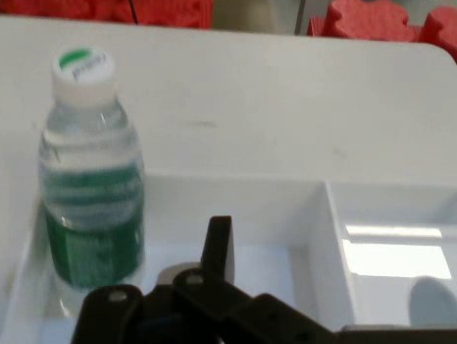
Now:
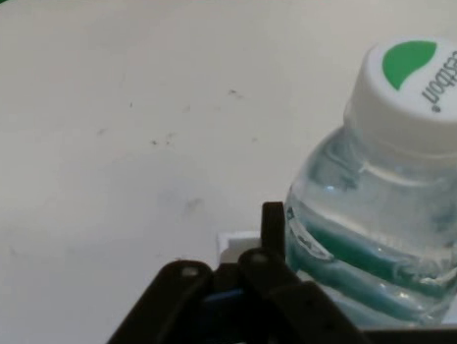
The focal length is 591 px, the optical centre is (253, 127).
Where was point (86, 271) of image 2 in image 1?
out of view
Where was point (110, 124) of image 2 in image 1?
[4, 108]
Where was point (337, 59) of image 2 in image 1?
[184, 78]
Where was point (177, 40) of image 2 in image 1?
hidden
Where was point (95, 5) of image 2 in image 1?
[9, 24]
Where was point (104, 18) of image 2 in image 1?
[14, 34]
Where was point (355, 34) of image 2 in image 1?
[202, 62]
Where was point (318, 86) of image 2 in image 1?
[164, 95]
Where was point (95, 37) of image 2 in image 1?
[4, 47]
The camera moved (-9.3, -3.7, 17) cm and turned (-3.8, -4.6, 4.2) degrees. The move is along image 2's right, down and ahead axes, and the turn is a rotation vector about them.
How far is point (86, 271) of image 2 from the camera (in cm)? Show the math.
In image 1: out of view, so can't triangulate
Depth by eye ~ 32.3 cm
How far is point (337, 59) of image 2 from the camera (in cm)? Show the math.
In image 1: (184, 78)
Lens distortion: small
Without the rotation = (184, 78) rotated by (3.8, 4.6, -4.2) degrees = (227, 42)
Parallax in x = 227 - 337 = -110 px
Pixels from centre = 227 - 253 = -26 px
Depth = (focal length * move right - pixels from centre * move ahead) / parallax = (591 * (-9.3) - (-26) * 17) / (-110) = (-5496.3 - (-442)) / (-110) = -5054.3 / (-110) = 45.9 cm
